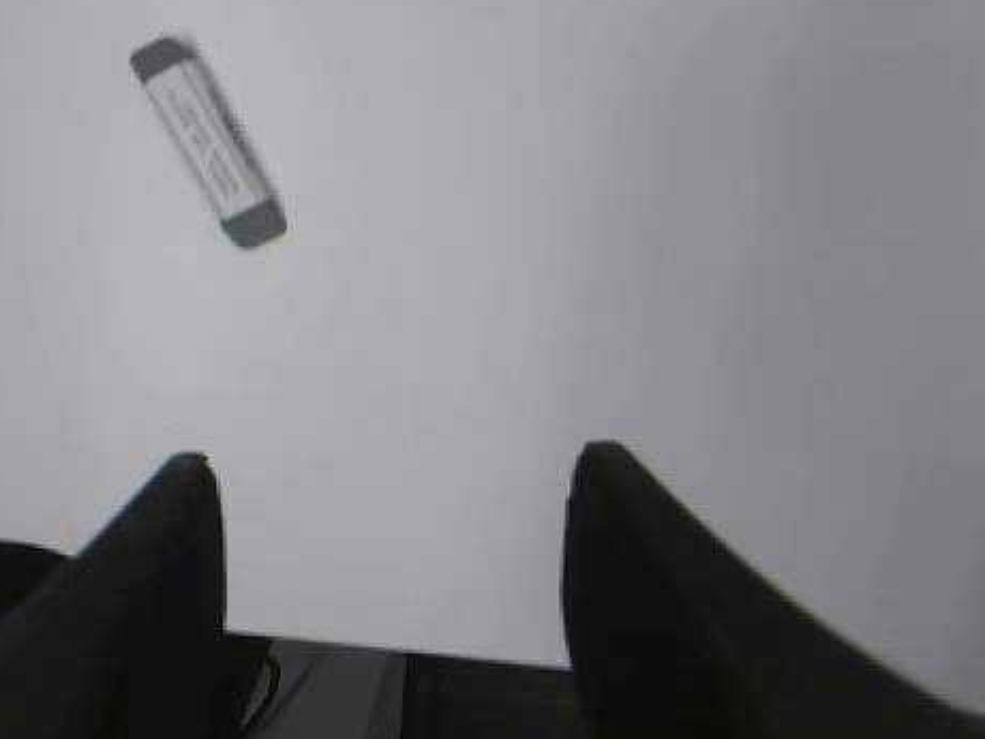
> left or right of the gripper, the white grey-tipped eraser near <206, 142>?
Left!
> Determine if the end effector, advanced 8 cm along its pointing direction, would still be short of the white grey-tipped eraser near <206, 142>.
Yes
